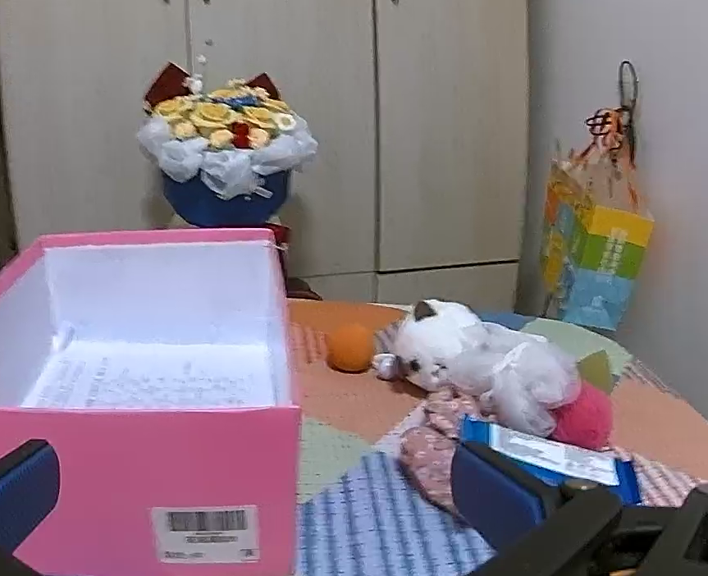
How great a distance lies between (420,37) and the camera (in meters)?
1.125

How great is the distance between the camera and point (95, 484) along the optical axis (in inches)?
9.77

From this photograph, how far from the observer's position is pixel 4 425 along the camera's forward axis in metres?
0.231

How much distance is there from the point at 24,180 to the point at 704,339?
1159 mm

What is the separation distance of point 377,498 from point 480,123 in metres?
1.005

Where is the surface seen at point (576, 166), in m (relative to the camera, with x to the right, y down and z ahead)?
(0.388, -0.207, 0.996)

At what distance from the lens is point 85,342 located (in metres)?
0.513

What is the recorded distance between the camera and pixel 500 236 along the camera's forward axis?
4.324ft

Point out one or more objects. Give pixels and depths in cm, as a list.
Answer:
- printed sheet (153, 376): 48.0 cm
- open pink box (95, 454): 24.2 cm

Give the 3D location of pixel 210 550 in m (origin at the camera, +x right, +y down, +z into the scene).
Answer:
(-0.066, 0.128, 0.273)

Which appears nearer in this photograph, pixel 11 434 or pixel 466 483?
pixel 466 483

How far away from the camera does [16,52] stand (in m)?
0.913

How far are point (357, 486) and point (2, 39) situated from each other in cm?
99.2

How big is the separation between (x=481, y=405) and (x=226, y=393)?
0.195 m

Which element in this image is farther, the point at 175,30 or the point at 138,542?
the point at 175,30

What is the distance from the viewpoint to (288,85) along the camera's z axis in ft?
3.558

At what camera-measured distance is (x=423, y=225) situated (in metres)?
1.254

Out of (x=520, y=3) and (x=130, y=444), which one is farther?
(x=520, y=3)
